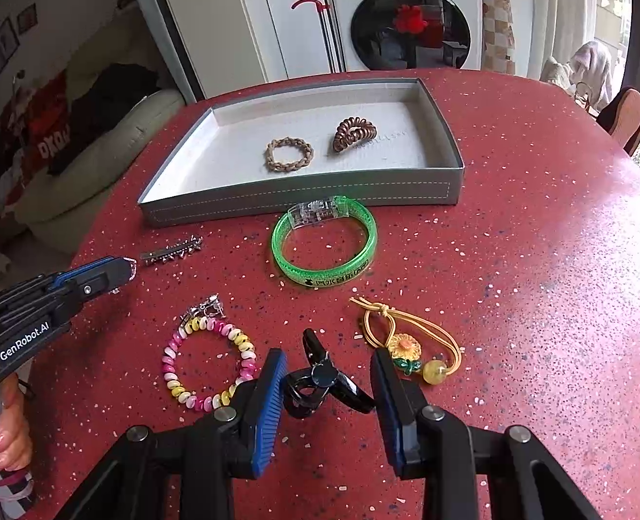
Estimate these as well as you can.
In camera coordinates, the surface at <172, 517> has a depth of 4.4 inches.
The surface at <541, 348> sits 5.5 inches from the camera.
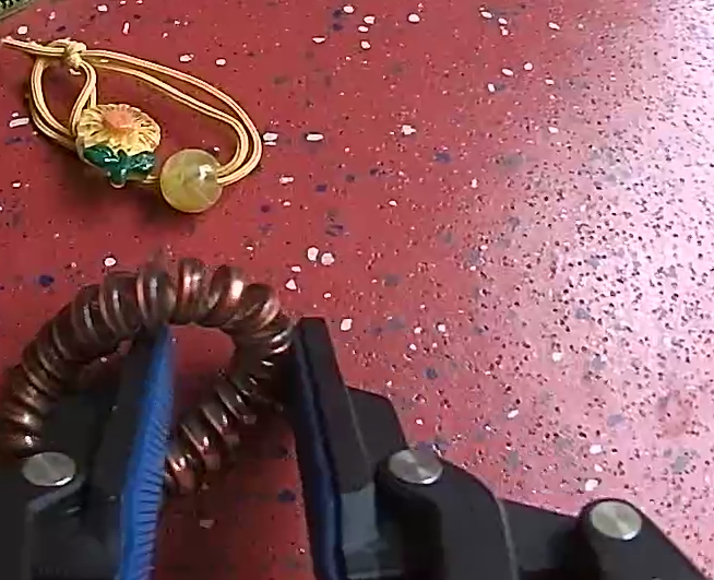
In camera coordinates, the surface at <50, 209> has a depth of 5.4 inches.
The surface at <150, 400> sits 3.6 inches from the camera.
